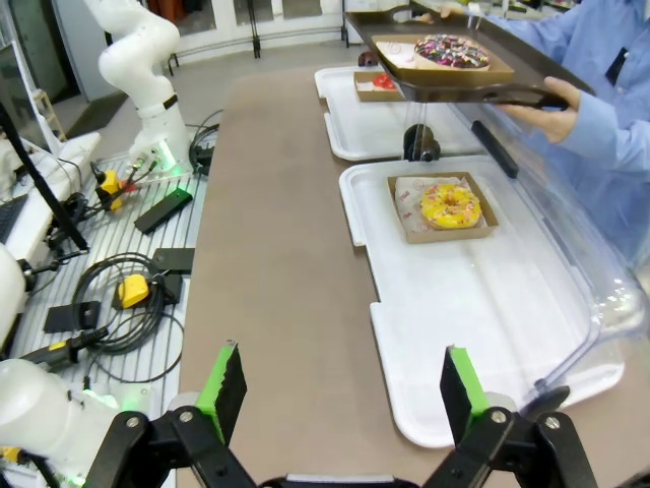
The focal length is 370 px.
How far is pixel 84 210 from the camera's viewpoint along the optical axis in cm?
82.2

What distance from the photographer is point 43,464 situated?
0.36 metres

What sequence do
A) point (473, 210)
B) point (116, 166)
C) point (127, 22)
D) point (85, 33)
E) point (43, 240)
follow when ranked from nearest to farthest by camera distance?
point (473, 210), point (127, 22), point (43, 240), point (116, 166), point (85, 33)

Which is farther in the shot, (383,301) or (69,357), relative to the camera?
(69,357)

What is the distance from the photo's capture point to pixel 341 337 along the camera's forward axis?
434mm

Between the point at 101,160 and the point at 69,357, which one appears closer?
the point at 69,357

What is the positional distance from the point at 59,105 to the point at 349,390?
5371mm

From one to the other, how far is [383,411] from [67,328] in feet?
2.09

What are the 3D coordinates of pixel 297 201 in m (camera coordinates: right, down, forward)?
(-0.048, -0.084, 0.605)

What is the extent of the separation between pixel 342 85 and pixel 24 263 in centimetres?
91.3

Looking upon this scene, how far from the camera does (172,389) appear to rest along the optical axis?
0.54 metres

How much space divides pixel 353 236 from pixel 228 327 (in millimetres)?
210

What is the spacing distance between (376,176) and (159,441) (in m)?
0.57

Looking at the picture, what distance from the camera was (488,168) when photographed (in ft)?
2.01

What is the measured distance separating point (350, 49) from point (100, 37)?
2865 mm

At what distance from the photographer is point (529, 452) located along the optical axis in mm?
81

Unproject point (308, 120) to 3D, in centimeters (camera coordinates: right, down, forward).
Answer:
(-4.0, -29.6, 79.0)

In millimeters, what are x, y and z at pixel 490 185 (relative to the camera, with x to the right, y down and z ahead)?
(285, -116, 591)

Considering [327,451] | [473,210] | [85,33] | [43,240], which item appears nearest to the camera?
[327,451]

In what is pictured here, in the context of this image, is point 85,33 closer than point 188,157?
No

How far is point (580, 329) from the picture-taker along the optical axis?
0.40m

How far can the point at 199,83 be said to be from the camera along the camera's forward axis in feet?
10.81

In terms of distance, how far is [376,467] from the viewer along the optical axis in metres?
0.33
